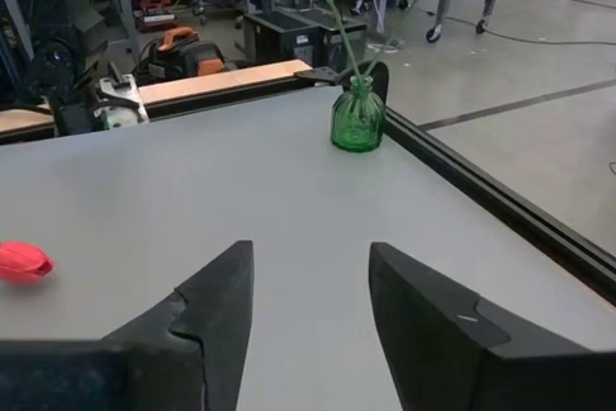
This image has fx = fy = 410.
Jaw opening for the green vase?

~6.2 centimetres

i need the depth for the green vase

~48.6 centimetres

